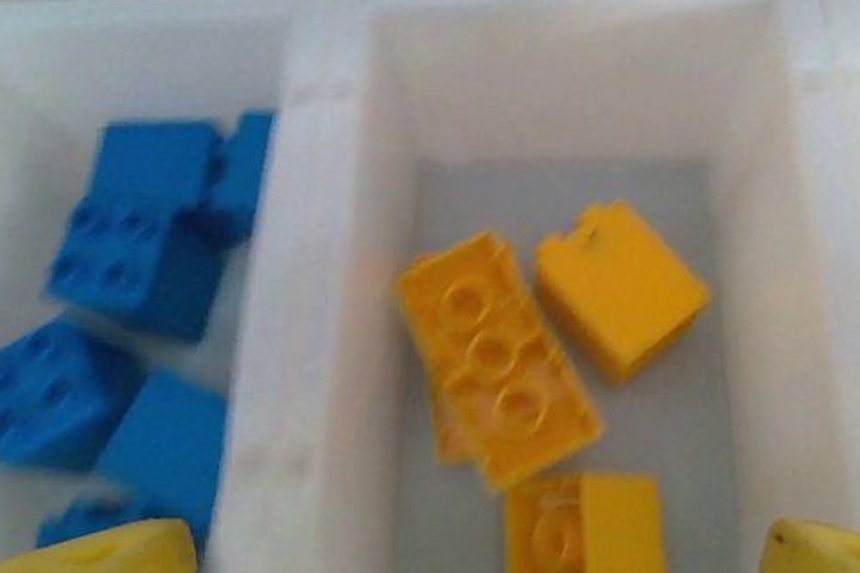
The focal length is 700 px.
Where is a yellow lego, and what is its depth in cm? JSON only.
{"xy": [614, 286], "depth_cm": 19.2}
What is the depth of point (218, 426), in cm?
18.9
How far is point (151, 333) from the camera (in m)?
0.222
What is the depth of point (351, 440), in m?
0.159
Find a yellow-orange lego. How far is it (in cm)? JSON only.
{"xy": [510, 396], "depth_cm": 18.1}
